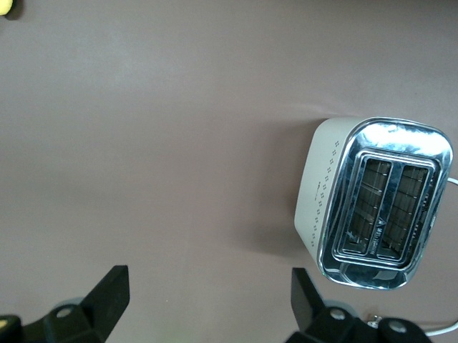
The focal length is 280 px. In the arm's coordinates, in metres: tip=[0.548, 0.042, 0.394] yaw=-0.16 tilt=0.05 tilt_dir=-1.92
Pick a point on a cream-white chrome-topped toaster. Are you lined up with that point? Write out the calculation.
Cream-white chrome-topped toaster: at (374, 181)
Where the gripper would land: (225, 169)
Gap right in the picture ≈ 0.219 m
Gap up in the picture ≈ 0.002 m
Picture right, in the arm's axes = (cos(yaw), sin(yaw)) = (cos(-0.16), sin(-0.16)) = (0.987, -0.159)
Picture up, in the arm's axes = (-sin(yaw), cos(yaw)) = (0.159, 0.987)
Move = gap right × picture right + gap up × picture up = 0.219 × (0.987, -0.159) + 0.002 × (0.159, 0.987) = (0.216, -0.033) m
New position = tip + move = (0.548, 0.042) + (0.216, -0.033) = (0.764, 0.009) m
Distance to move = √(0.216² + (-0.033)²) = 0.219 m
Lined up (within 0.02 m)? 0.219 ≥ 0.02, so no
